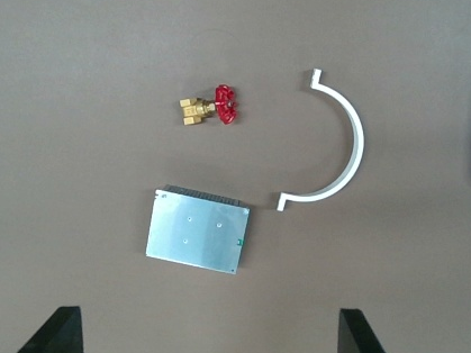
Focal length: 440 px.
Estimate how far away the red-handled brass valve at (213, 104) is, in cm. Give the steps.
Physical size: about 7.5 cm
Edges: (180, 104), (236, 104)
Apparent size = 236 - 180 = 56 px
Depth = focal length * physical size / apparent size = 440 * 7.5 / 56 = 58.9 cm
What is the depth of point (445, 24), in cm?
57.1
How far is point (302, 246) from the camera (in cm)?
63.5
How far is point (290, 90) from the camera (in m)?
0.596
